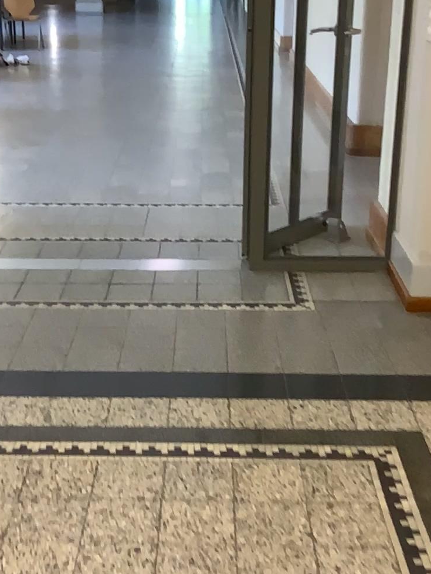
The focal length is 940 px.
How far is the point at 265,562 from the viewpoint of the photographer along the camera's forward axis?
2.41 meters

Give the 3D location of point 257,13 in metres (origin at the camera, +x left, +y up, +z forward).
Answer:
(-0.18, 1.19, 4.03)

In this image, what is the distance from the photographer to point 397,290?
4.16 meters

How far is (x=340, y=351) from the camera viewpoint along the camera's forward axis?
357cm

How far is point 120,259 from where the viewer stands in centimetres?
450

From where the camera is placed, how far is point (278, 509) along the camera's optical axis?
8.59 ft

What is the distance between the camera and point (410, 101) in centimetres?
405

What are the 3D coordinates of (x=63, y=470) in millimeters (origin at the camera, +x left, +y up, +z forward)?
(450, -542, 2785)

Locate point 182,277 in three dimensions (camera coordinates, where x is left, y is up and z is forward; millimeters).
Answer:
(154, 45, 4294)

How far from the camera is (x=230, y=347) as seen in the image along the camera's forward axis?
3595 mm

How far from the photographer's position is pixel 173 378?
3.35m

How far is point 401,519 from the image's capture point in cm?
258
